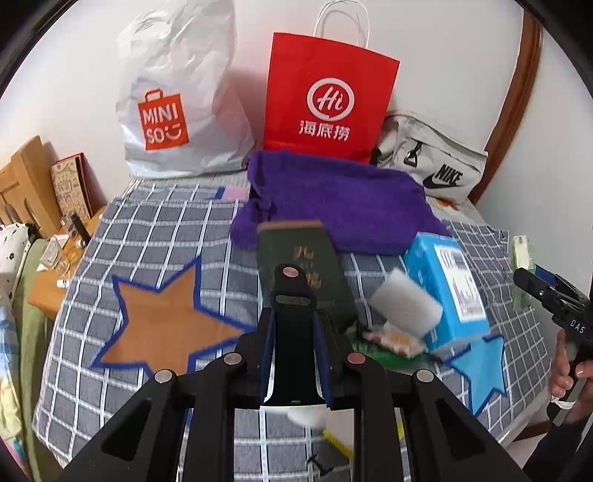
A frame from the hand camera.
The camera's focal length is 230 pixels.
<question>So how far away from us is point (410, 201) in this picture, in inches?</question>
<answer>around 16.0 inches</answer>
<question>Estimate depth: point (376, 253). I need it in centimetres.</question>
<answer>around 31.2 centimetres</answer>
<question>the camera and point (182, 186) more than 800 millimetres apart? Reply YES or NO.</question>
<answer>NO</answer>
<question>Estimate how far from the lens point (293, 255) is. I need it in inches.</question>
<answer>around 8.8 inches</answer>
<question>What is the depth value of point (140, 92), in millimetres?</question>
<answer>around 212 millimetres</answer>
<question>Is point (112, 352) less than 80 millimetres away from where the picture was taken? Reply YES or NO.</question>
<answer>NO</answer>
